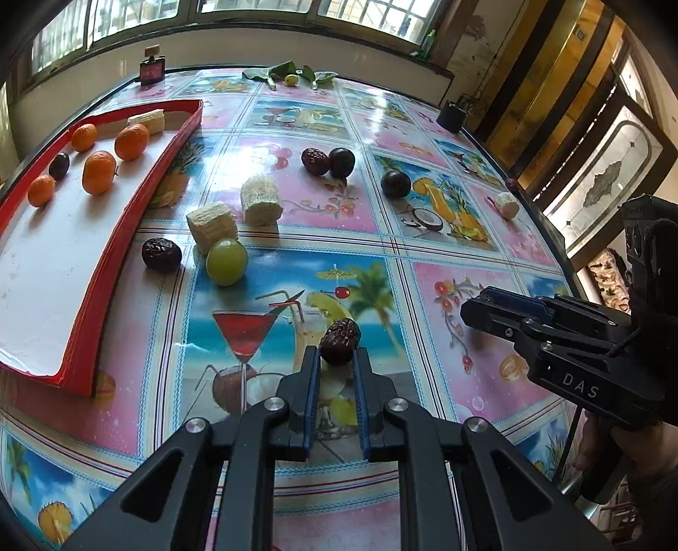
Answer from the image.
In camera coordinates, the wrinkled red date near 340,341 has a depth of 120 millimeters.
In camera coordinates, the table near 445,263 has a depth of 198 millimeters.
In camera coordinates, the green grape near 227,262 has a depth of 127 millimeters.
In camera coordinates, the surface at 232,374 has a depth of 113 millimeters.
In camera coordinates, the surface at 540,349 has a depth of 89 millimeters.
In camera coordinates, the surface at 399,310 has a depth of 161 millimeters.
